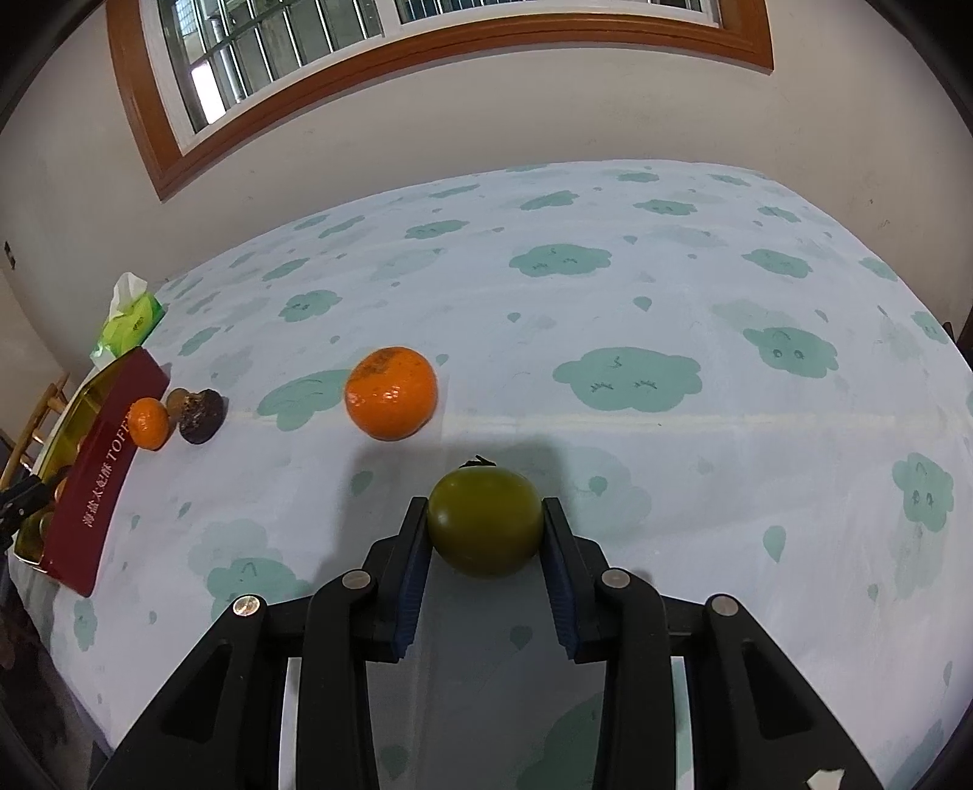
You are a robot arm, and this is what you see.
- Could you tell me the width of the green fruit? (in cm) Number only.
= 3.3
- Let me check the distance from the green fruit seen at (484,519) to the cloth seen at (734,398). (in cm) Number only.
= 12.9
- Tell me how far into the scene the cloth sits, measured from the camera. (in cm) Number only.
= 14.5
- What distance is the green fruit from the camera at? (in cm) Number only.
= 9.9
